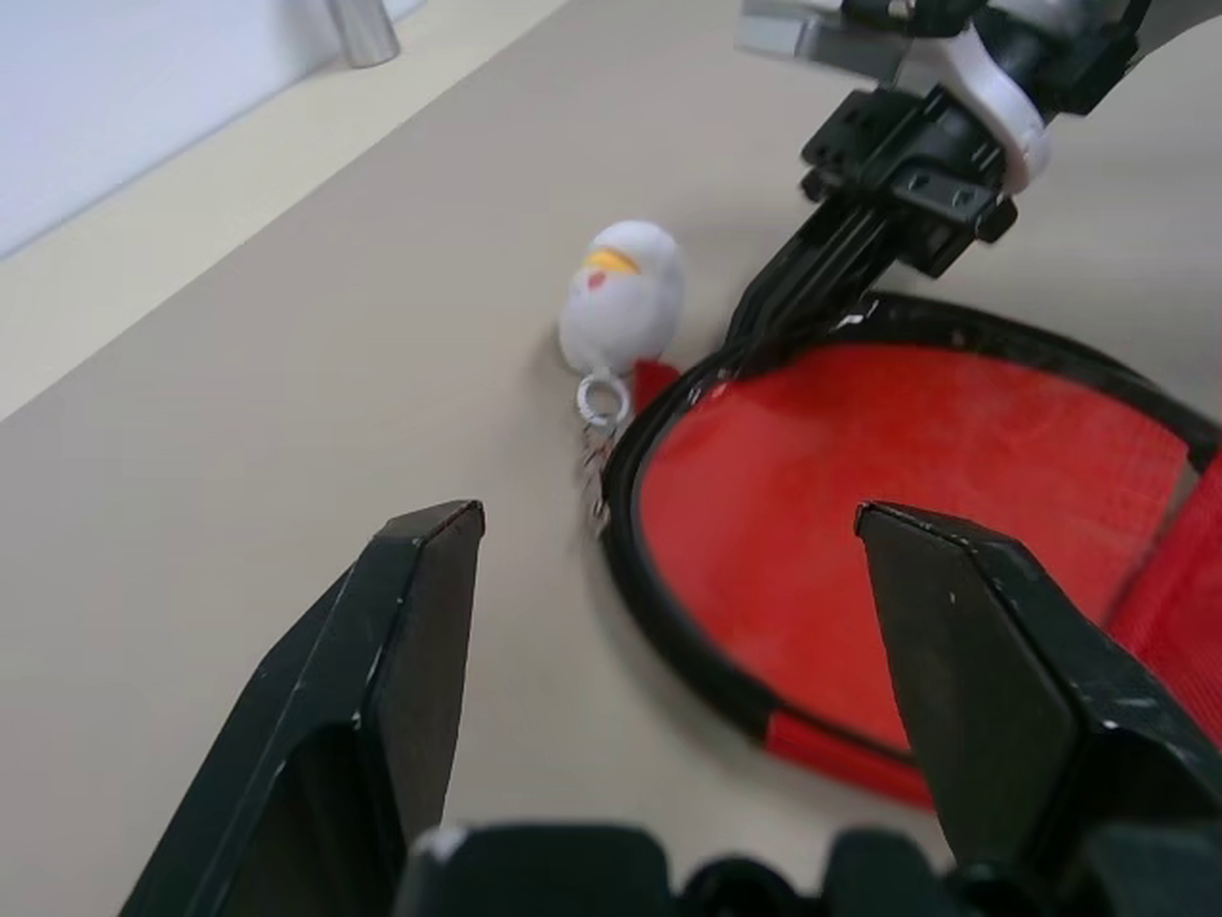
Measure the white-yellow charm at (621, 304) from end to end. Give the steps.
Physical span ≈ 6.1 cm
Edges: (621, 222), (621, 373)
Span in pixels = 373 - 222 = 151 px
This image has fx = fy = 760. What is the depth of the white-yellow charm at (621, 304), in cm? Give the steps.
Depth = focal length · physical span / span in pixels = 760 · 6.1 / 151 = 30.7 cm
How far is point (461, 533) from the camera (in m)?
0.095
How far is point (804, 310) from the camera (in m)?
0.271
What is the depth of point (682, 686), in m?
0.214
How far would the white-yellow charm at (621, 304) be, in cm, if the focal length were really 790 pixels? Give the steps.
Depth = focal length · physical span / span in pixels = 790 · 6.1 / 151 = 31.9 cm
